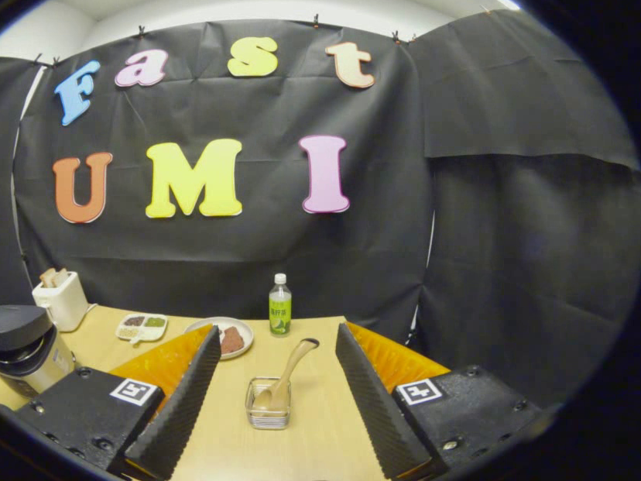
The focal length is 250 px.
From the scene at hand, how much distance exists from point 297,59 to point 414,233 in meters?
0.977

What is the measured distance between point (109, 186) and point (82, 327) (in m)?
0.599

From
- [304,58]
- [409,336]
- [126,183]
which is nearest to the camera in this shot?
[126,183]

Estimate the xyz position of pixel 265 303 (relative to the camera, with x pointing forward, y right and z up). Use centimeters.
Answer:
(92.2, -20.4, -27.9)

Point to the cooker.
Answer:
(16, 339)

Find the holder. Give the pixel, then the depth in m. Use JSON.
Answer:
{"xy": [270, 417], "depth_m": 0.327}

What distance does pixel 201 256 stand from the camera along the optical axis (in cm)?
81.8

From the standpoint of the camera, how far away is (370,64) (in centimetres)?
84.3

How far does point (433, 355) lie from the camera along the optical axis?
94.5 cm

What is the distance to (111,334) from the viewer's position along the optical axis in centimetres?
49.3

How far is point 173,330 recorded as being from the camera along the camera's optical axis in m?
0.606

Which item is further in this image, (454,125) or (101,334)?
(454,125)

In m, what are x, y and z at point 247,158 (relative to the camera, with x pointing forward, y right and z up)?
(0.820, -0.254, 0.337)

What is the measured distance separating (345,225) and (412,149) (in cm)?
48.2

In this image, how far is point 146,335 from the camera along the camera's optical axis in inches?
20.88

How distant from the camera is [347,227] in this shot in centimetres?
94.6

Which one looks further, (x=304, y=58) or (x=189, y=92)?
(x=304, y=58)

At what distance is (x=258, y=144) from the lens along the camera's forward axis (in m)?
0.822

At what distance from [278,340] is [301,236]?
1.407 ft
